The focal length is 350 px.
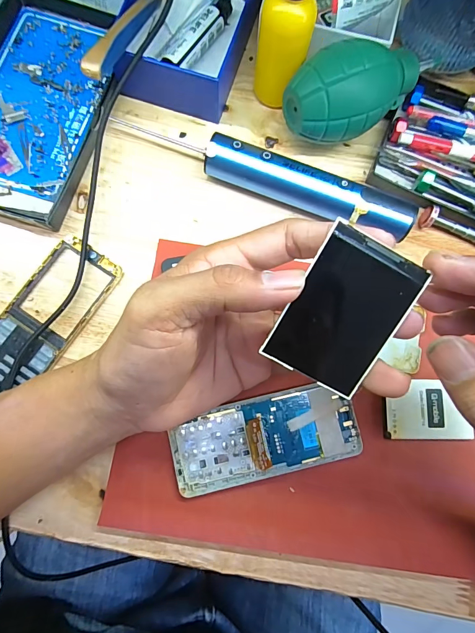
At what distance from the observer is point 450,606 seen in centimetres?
23.0

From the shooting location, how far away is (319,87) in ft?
0.73

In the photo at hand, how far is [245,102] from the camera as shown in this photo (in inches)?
11.06

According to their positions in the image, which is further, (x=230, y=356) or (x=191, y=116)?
(x=191, y=116)

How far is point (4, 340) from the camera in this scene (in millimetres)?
238

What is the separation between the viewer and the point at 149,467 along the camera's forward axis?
225mm

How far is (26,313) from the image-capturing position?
0.24 metres

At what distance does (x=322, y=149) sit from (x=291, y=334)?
19.7 centimetres

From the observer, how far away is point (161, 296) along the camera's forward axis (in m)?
0.14

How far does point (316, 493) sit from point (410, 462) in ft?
0.21

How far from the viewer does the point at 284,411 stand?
23.0 cm

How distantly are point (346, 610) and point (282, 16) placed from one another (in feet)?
1.63

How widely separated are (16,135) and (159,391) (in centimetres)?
23.6

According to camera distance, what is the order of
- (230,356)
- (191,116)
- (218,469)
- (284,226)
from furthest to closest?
(191,116), (218,469), (230,356), (284,226)

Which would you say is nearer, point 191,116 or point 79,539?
point 79,539

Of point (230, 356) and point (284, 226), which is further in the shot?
point (230, 356)

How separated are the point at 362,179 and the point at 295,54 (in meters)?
0.10

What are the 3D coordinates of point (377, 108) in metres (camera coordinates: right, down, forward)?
(0.096, -0.143, 0.238)

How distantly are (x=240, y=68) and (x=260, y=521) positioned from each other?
1.124 feet

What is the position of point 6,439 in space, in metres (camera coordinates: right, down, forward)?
(-0.110, 0.059, 0.166)

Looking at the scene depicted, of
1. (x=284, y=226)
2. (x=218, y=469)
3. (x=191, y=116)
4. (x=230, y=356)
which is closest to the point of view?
(x=284, y=226)

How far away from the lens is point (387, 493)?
230 millimetres

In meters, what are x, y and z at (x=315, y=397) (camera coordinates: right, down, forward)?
(0.052, 0.054, 0.231)
